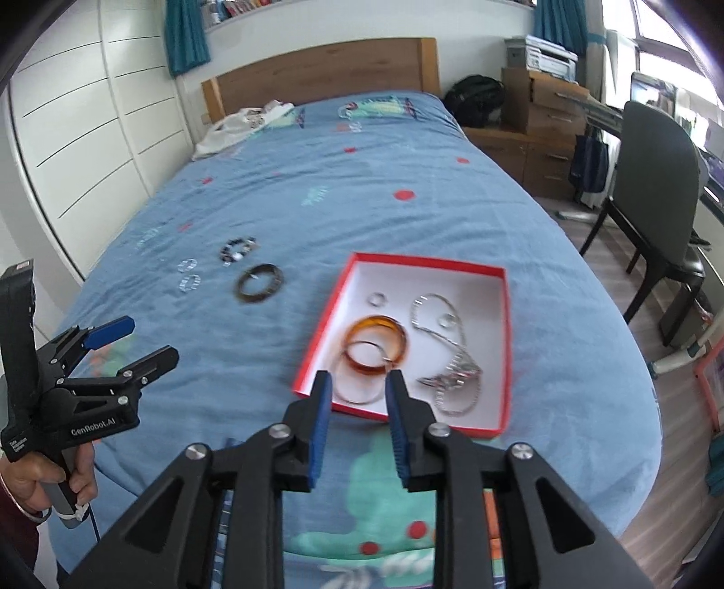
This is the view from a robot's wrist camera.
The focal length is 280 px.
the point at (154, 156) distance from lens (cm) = 124
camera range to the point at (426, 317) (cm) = 33
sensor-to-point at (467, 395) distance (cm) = 26
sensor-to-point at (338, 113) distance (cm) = 116
